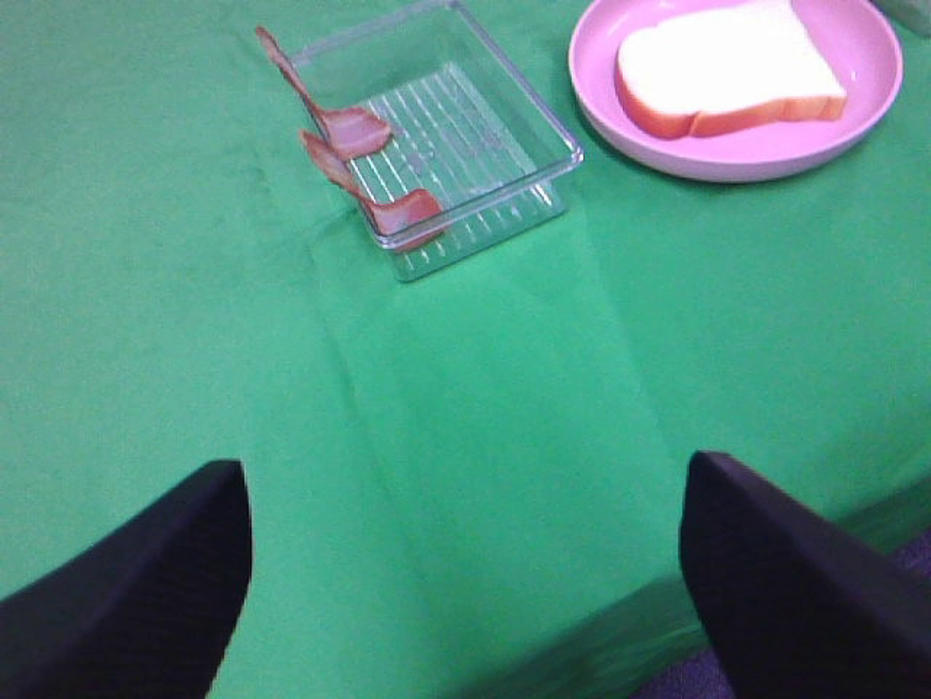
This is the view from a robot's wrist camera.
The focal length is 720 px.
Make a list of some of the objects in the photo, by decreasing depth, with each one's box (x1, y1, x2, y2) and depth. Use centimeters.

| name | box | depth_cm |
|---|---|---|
| clear plastic container | [289, 0, 583, 281] | 50.8 |
| pink plate | [569, 0, 902, 182] | 48.9 |
| bread slice | [617, 0, 847, 138] | 47.7 |

